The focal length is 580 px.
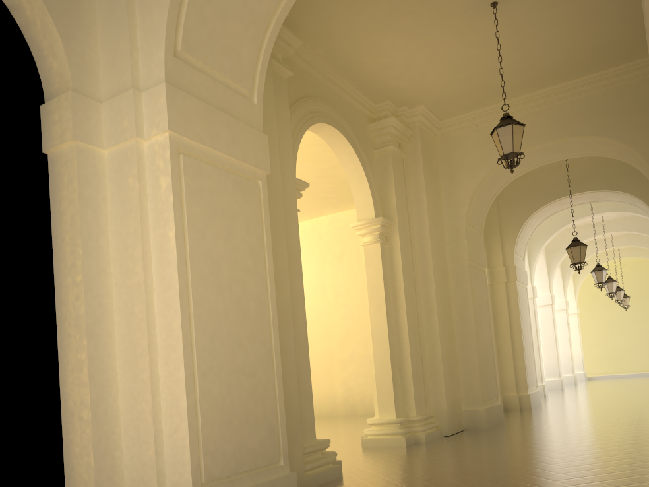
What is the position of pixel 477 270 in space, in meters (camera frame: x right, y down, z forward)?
(3.40, 0.61, 12.90)

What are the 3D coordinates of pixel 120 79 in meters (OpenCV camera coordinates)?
(-1.82, -1.43, 5.43)

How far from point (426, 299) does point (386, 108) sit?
3829 millimetres

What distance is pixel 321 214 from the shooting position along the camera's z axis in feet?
63.8

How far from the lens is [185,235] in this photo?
511 centimetres

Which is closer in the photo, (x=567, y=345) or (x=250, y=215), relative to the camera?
(x=250, y=215)

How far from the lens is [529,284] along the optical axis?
68.8 ft

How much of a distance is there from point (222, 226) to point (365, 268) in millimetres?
5933

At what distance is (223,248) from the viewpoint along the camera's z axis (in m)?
5.47

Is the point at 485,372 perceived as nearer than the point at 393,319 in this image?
No

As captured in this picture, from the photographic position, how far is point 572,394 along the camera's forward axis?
20.0 metres

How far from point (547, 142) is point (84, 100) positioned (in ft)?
30.8

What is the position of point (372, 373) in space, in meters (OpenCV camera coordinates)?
(0.94, 2.53, 11.12)

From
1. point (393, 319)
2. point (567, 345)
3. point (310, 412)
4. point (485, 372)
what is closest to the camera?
point (310, 412)

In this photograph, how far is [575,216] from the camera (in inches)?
812

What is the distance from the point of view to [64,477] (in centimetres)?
471

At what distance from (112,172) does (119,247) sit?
68 centimetres

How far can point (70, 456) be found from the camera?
4.71 metres

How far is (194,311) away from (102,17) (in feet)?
9.36

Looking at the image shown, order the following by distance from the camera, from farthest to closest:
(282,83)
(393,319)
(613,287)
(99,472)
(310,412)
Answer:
(613,287), (393,319), (282,83), (310,412), (99,472)

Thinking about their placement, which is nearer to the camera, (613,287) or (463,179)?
(463,179)

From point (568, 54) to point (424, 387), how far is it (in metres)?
6.48

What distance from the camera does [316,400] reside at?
18.8 meters
